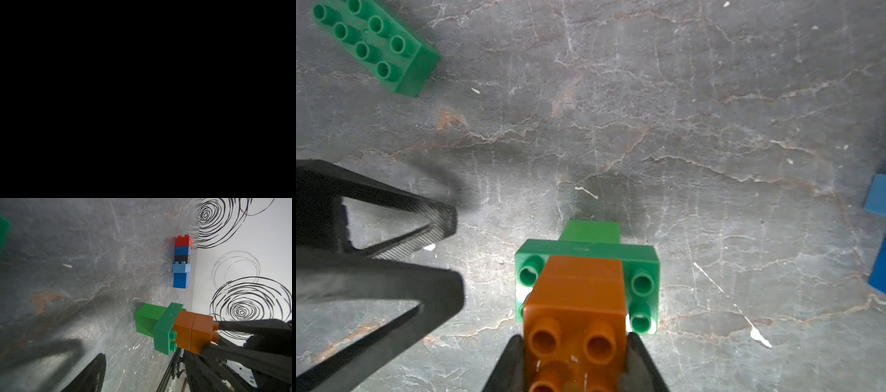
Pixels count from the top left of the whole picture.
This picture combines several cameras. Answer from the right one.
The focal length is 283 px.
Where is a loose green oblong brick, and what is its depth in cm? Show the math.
Position in the image: (375, 34)
Edge pixels: (354, 57), (391, 15)
Span in pixels = √((391 − 354)² + (57 − 15)²) = 56 px
Real span ≈ 3.1 cm
Depth = focal length × real span / span in pixels = 283 × 3.1 / 56 = 15.7 cm
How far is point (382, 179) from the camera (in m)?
0.194
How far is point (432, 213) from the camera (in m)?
0.161
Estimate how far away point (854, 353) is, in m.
0.168
